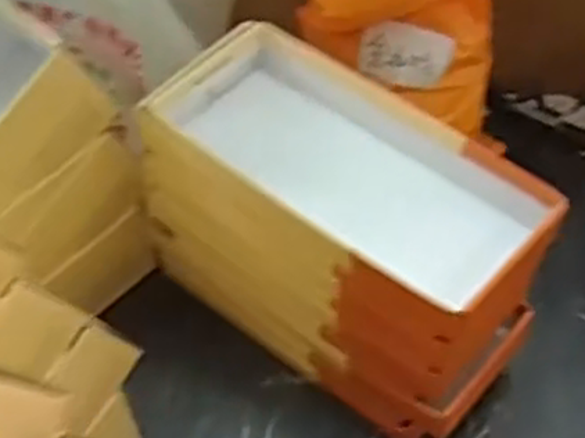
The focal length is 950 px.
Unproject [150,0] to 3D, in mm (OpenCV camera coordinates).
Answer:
(-112, -173, 776)

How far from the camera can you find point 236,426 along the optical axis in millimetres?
797

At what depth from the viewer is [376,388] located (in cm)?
72.6

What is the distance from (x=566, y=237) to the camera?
0.902 metres

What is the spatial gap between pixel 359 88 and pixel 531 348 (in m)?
0.281

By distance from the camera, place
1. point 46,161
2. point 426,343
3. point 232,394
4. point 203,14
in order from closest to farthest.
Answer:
1. point 426,343
2. point 46,161
3. point 232,394
4. point 203,14

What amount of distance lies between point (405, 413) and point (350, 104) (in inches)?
9.57

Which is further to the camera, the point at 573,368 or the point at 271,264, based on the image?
the point at 573,368

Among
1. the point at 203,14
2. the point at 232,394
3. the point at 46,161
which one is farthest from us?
the point at 203,14

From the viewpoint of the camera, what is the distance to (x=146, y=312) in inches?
34.84

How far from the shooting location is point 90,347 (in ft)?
2.134

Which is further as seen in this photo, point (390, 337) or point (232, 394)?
point (232, 394)

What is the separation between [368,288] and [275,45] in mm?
226

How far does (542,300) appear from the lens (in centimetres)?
86.7

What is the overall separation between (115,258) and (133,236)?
0.028 m

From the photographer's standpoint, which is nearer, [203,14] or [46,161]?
[46,161]

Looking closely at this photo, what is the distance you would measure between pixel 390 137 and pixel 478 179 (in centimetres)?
8.2

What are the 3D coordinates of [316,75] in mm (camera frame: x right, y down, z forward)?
(19, -112, 752)

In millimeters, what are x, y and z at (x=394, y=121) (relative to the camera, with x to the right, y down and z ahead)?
(78, -74, 729)

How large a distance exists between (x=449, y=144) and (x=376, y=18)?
17.7cm

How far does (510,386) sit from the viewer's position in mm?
808

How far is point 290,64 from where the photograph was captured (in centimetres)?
76.0

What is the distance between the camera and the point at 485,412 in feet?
2.607
